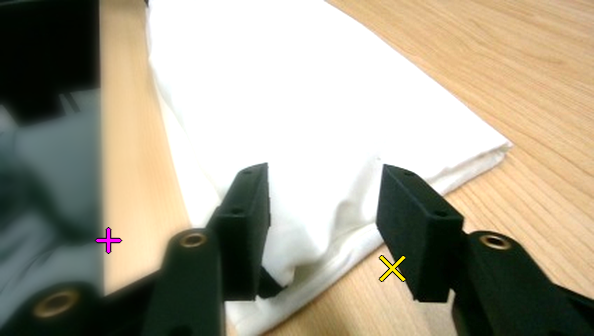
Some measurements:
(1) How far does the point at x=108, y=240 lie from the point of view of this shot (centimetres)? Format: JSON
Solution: {"result_cm": 15.5}
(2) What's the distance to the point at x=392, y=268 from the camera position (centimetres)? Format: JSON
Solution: {"result_cm": 13.9}
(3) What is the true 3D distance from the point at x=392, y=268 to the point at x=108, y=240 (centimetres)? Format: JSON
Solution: {"result_cm": 14.2}
